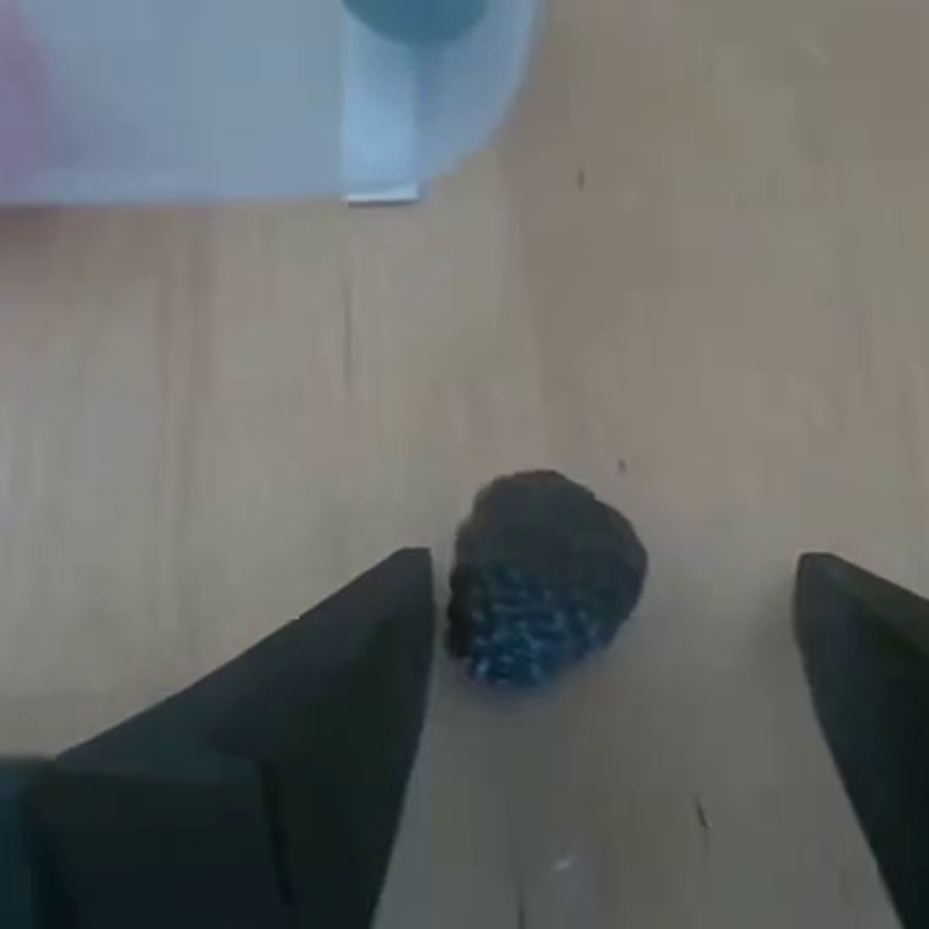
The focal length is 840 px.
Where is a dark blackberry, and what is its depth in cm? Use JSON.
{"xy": [550, 550], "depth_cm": 10.5}
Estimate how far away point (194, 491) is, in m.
0.119
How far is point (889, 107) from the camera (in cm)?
14.5
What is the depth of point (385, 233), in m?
0.132
